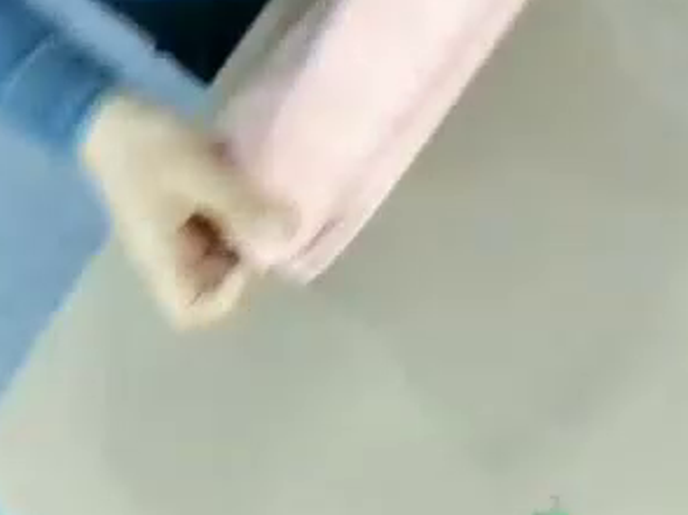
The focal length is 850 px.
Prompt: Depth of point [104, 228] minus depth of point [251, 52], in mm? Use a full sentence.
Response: The depth of point [104, 228] minus the depth of point [251, 52] comes out to 967 millimeters.

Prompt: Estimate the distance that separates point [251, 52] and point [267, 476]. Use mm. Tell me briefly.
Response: The distance separating point [251, 52] and point [267, 476] is roughly 359 millimeters.

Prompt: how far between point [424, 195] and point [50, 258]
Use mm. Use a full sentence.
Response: Measured in 3D, the distance from point [424, 195] to point [50, 258] is 1234 millimeters.

